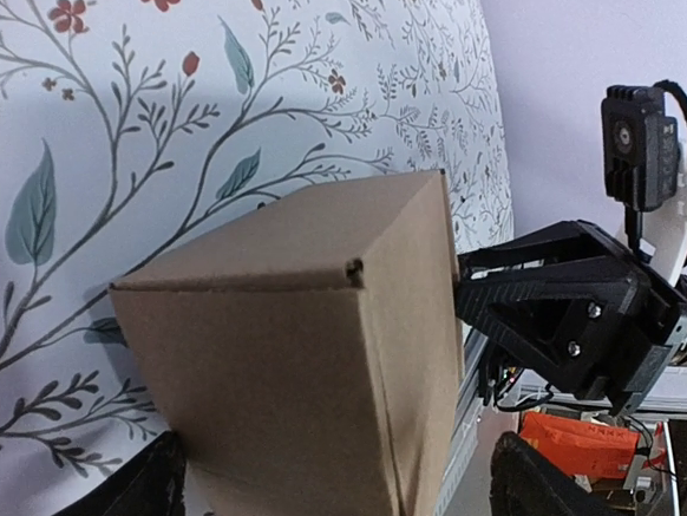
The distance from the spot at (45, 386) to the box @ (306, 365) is 7.6 centimeters.
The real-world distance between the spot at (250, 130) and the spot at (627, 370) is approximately 18.9 centimeters.
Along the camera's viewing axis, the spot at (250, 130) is 14.6 centimeters out.
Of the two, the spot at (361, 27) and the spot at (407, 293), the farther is the spot at (361, 27).
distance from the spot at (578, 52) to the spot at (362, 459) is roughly 65.0 centimeters
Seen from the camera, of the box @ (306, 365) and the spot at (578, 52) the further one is the spot at (578, 52).
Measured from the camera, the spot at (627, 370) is 14.3 centimeters away.
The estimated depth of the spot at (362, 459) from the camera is 7.4 centimeters.
